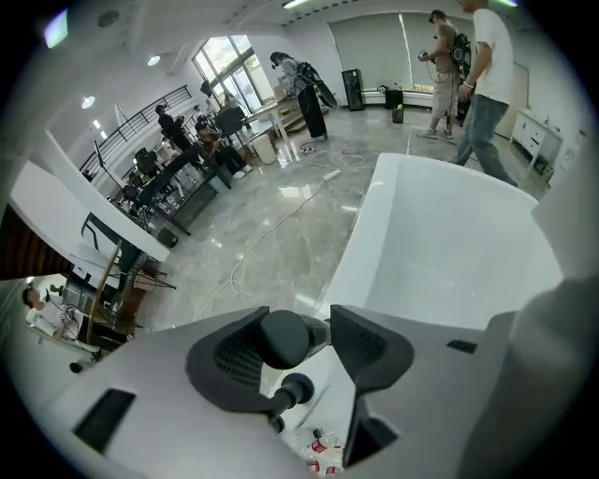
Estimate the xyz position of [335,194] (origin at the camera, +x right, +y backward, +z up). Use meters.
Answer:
(0.312, -1.205, 0.394)

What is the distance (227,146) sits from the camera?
1.898 meters

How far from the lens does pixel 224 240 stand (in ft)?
4.447

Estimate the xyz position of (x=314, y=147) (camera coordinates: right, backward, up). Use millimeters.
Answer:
(209, -1938, 1394)

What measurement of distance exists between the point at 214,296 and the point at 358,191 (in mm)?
1505

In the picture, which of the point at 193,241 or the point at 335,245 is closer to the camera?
the point at 335,245

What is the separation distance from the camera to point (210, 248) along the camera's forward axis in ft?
4.517

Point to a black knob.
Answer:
(296,387)

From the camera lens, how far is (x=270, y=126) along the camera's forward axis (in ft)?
8.928

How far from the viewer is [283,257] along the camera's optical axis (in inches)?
39.93

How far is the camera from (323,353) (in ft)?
0.664

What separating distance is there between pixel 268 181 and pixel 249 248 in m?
0.991

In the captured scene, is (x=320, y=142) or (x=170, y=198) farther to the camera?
(x=320, y=142)

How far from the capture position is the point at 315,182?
1.390 metres

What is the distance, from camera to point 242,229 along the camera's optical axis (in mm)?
1350

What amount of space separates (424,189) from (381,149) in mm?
1519

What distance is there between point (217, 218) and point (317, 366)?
6.214 ft

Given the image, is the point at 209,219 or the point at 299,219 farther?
the point at 209,219
